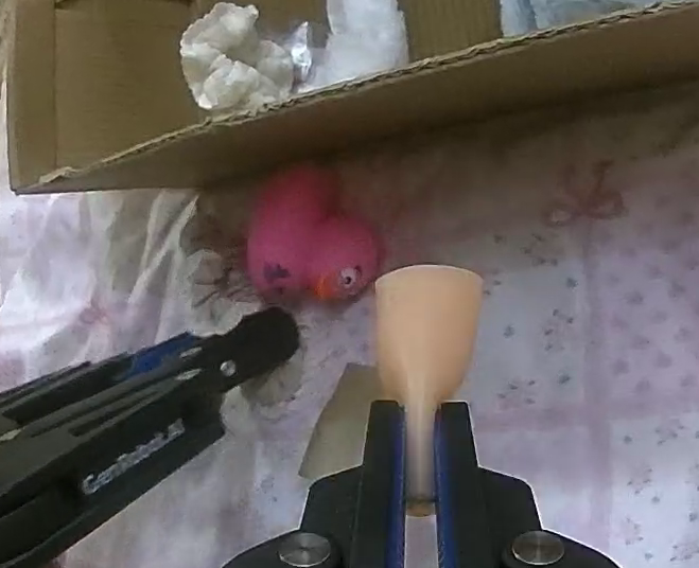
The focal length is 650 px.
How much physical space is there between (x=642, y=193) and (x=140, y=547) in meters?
0.23

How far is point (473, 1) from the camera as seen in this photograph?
214 millimetres

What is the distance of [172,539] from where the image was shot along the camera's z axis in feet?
0.80

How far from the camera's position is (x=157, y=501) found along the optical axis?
0.26m

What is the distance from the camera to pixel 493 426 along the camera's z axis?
0.603 feet

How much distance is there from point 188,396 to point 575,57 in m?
0.12

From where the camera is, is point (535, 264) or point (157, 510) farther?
point (157, 510)

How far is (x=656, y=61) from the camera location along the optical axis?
13.8cm

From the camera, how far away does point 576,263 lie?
0.18 metres

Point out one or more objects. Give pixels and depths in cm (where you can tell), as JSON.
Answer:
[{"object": "crumpled white cloth", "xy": [234, 54], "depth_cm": 22.7}, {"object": "duck", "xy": [309, 250], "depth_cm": 20.9}, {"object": "white roll", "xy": [367, 12], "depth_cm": 21.8}, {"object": "peach sponge", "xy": [427, 319], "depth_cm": 13.3}, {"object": "box", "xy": [425, 107]}]

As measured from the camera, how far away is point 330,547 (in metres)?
0.08

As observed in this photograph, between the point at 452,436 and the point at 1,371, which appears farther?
the point at 1,371

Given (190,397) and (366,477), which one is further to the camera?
(190,397)

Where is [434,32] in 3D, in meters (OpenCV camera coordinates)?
(0.030, -0.092, 0.225)

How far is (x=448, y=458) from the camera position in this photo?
0.10m

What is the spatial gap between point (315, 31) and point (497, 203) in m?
0.12

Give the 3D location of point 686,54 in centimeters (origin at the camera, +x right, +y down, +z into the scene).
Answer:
(7.8, -5.4, 13.2)

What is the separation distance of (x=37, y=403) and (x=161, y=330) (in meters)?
0.10
